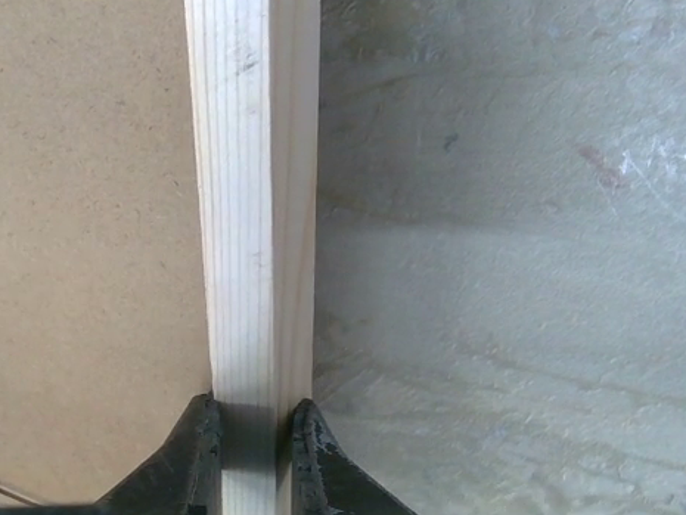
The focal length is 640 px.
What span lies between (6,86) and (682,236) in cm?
18.1

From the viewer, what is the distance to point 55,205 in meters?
0.178

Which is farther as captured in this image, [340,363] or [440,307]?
[340,363]

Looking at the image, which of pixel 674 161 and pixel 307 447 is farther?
pixel 674 161

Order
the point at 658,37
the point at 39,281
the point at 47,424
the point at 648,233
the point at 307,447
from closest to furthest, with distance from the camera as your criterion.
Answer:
the point at 307,447, the point at 658,37, the point at 648,233, the point at 39,281, the point at 47,424

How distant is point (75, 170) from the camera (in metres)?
0.171

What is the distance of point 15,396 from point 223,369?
13.4 centimetres

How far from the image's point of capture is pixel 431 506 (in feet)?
0.786

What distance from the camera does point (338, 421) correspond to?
23.0cm

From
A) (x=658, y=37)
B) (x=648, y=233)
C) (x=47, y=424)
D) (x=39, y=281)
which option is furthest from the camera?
(x=47, y=424)

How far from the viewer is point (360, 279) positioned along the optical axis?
0.645 feet

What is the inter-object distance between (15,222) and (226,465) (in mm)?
130

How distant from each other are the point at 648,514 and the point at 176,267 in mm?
172

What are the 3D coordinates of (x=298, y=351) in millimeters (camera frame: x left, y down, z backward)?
(10, 20, -133)

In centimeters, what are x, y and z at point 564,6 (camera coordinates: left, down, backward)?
(-4.7, -5.4, -14.8)

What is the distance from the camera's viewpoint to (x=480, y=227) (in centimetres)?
17.9

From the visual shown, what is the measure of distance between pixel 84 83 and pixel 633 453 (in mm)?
193

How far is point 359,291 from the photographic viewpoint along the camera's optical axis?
199mm

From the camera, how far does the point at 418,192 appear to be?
17.8cm

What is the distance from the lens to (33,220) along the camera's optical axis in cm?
18.4

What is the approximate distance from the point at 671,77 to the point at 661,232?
38 millimetres

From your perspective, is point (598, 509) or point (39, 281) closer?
point (39, 281)

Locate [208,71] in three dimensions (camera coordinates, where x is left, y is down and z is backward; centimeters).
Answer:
(2.2, -2.9, -10.2)
